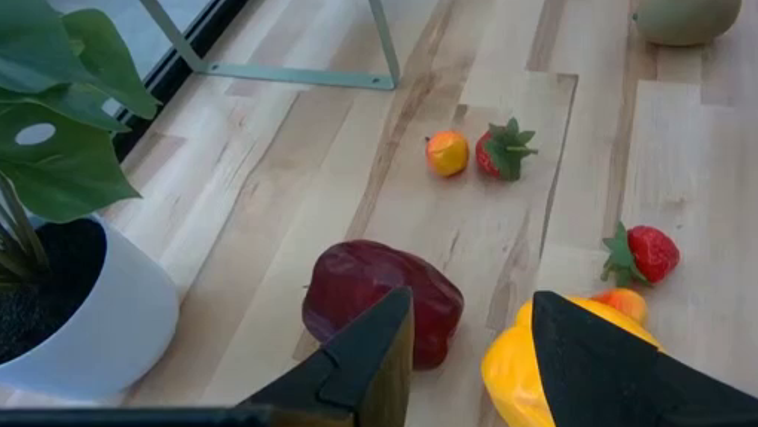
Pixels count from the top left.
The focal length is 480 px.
**Question:** Would shifting the gripper to the right, as the camera sees it, shrink its sideways misalignment with the maroon fruit at pixel 352,283?
**Answer:** No

**Question:** Seen from the camera, does reaching the maroon fruit at pixel 352,283 from its right put the hand between the yellow fruit at pixel 517,375 and the maroon fruit at pixel 352,283?
**Answer:** Yes

**Question:** If this image were a map with north pointing down, which of the yellow fruit at pixel 517,375 or the maroon fruit at pixel 352,283 would lie further north?
**Answer:** The yellow fruit

